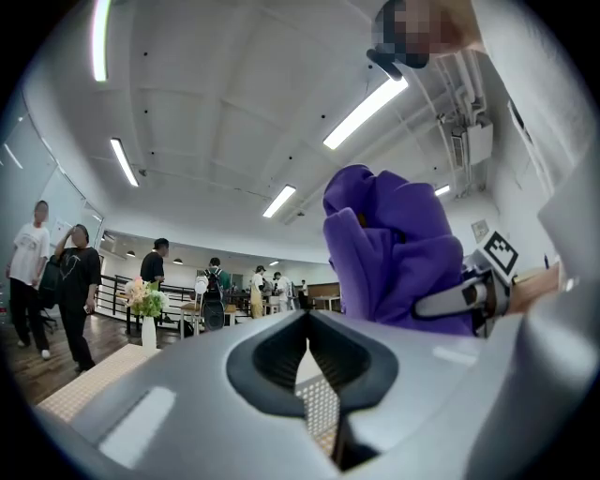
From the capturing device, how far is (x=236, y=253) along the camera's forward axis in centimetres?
375.2

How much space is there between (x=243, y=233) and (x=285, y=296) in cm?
214.3

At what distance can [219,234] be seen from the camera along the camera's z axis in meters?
3.561

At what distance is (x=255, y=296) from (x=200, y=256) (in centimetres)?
412.3

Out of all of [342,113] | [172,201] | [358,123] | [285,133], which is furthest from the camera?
[172,201]

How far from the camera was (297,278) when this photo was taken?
5.886m

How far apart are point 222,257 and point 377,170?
6363 millimetres

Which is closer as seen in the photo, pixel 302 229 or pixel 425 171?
pixel 425 171

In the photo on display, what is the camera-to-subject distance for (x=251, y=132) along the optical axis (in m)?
2.116

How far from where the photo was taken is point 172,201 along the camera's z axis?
9.782 feet

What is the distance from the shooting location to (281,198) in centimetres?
256.6

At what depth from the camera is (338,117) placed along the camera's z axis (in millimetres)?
1849

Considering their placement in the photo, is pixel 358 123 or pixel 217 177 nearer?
pixel 358 123

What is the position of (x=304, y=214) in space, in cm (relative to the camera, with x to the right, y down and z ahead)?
(5.1, -60.9, 329.2)

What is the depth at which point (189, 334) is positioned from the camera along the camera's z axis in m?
1.992

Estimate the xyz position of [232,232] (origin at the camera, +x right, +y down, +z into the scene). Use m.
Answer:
(-1.969, -0.228, 3.796)

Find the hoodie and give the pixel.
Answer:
(403,252)

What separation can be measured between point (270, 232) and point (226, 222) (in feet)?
4.526
